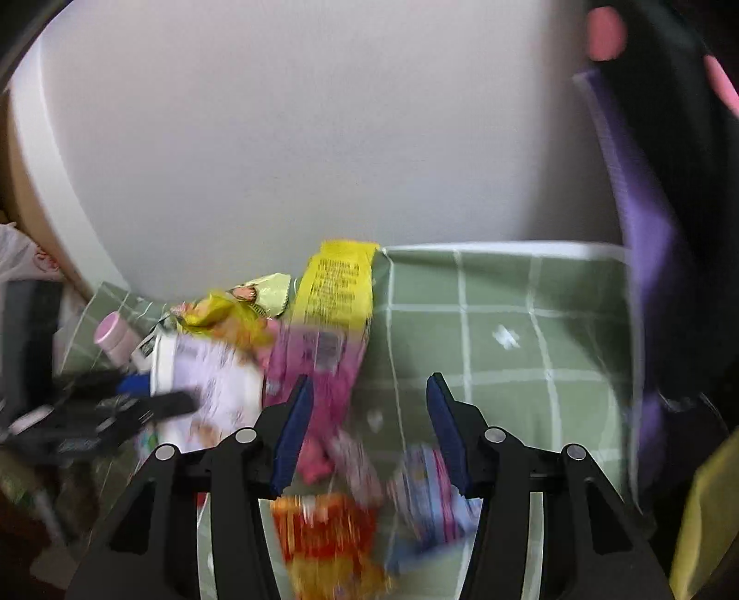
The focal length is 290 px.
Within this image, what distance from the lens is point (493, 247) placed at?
0.152 metres

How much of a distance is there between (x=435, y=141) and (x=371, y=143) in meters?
0.041

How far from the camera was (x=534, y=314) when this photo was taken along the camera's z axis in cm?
15.2

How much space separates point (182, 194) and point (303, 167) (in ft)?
0.422

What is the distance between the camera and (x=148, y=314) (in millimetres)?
310

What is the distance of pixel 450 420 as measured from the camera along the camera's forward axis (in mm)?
89

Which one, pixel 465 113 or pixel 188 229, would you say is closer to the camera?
pixel 465 113

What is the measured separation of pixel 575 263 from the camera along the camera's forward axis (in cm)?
13.3

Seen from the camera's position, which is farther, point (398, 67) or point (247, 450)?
point (398, 67)

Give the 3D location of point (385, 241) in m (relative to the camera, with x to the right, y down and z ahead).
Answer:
(0.012, -0.053, 0.215)

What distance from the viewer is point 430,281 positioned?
0.178m

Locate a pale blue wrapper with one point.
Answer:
(429,490)

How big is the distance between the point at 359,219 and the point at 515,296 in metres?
0.123

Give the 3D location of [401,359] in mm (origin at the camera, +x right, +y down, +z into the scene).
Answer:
(20, 30, 173)

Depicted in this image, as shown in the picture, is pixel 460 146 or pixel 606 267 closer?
pixel 606 267

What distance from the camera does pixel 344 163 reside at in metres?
0.174

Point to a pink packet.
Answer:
(318,370)

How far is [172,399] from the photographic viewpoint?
0.147 metres

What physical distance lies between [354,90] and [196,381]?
0.226 meters
